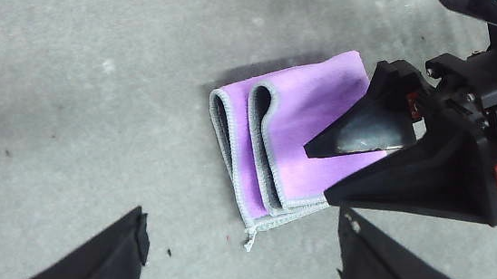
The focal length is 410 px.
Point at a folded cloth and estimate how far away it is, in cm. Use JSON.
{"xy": [298, 117], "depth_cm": 32.4}
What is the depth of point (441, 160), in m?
0.20
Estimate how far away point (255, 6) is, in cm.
34.7
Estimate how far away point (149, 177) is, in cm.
29.4
